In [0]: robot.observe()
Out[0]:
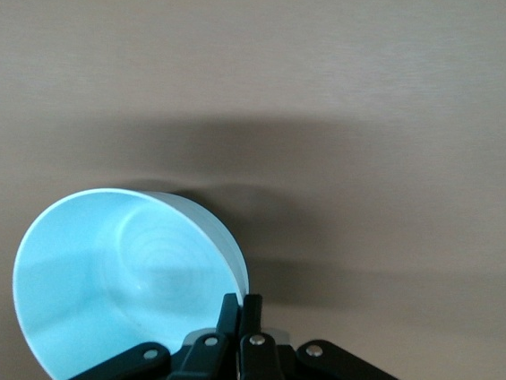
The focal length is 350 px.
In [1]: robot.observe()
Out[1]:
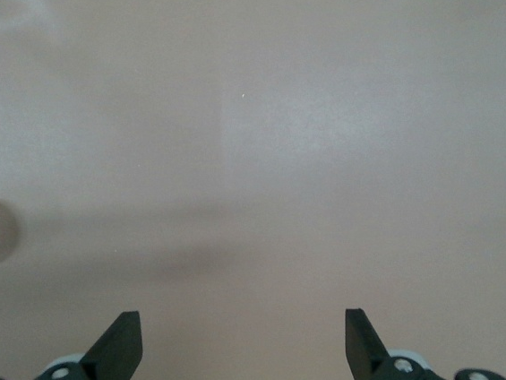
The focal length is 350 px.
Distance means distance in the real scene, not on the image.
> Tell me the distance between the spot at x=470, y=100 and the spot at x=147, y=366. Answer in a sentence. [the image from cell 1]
The real-world distance between the spot at x=470, y=100 and the spot at x=147, y=366 is approximately 77.2 centimetres.
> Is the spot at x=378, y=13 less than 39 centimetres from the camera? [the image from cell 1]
no
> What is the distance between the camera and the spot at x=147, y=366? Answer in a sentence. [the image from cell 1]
Looking through the camera, the spot at x=147, y=366 is about 65.6 centimetres away.
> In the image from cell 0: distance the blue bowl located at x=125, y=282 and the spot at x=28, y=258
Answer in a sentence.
The distance from the blue bowl located at x=125, y=282 to the spot at x=28, y=258 is 5.4 centimetres.
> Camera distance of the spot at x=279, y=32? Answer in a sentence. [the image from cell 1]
The estimated depth of the spot at x=279, y=32 from the camera is 59.9 centimetres.
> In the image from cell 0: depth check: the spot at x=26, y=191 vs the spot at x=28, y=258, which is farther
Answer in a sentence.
Of the pair the spot at x=26, y=191 and the spot at x=28, y=258, the one farther out is the spot at x=26, y=191.
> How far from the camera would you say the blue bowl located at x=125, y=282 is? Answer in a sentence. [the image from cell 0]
The z-distance from the camera to the blue bowl located at x=125, y=282 is 20.2 centimetres.
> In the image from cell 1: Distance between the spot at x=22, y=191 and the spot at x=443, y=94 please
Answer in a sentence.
A straight line from the spot at x=22, y=191 to the spot at x=443, y=94 would be 77.3 centimetres long.
